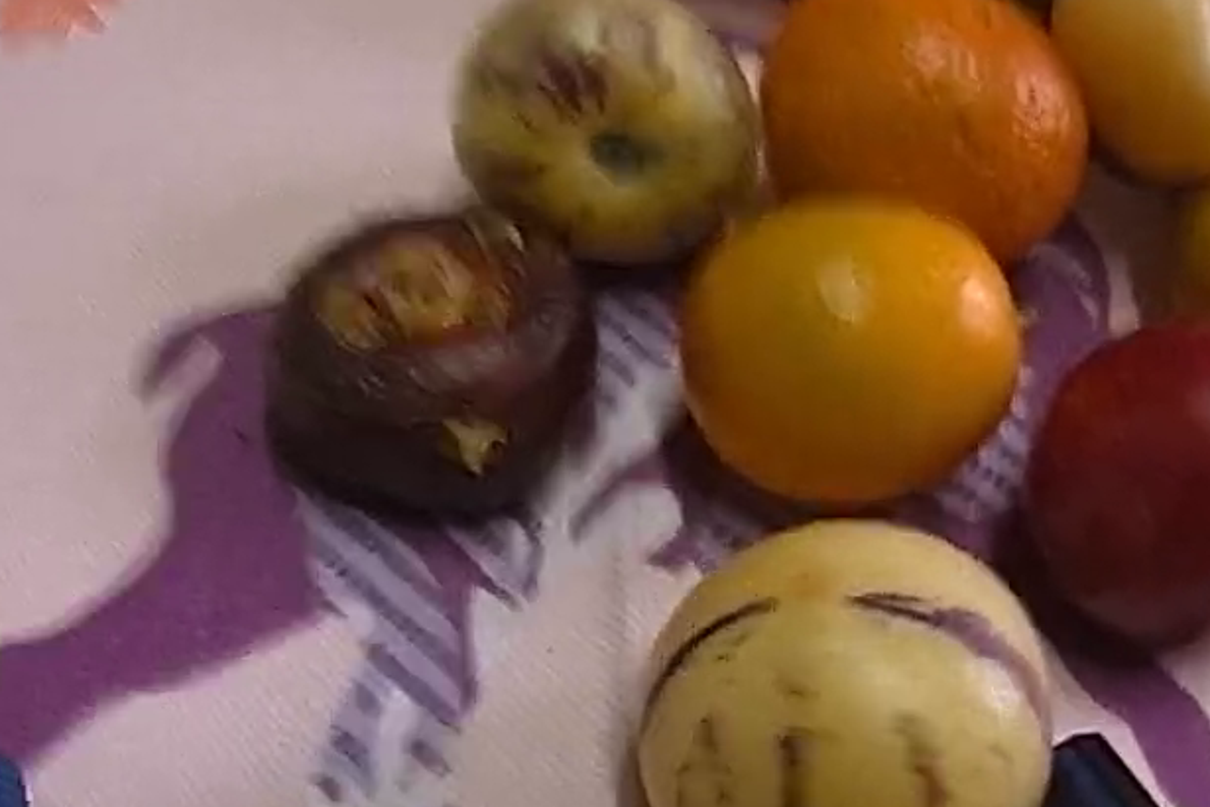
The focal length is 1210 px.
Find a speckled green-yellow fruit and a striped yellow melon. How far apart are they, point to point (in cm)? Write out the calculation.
Speckled green-yellow fruit: pixel (606, 111), depth ≈ 15.0 cm
Striped yellow melon: pixel (841, 717), depth ≈ 9.6 cm
Difference across the image ≈ 6.5 cm
Depth difference = 15.0 − 9.6 = 5.4 cm
Distance = √(difference across the image² + depth difference²) = √(6.5² + 5.4²) = 8.5 cm
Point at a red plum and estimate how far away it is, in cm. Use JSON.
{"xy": [1181, 477], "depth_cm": 11.4}
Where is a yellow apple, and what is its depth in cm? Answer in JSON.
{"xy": [1187, 32], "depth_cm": 14.3}
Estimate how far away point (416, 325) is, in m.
0.144
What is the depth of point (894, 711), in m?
0.096
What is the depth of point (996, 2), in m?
0.151
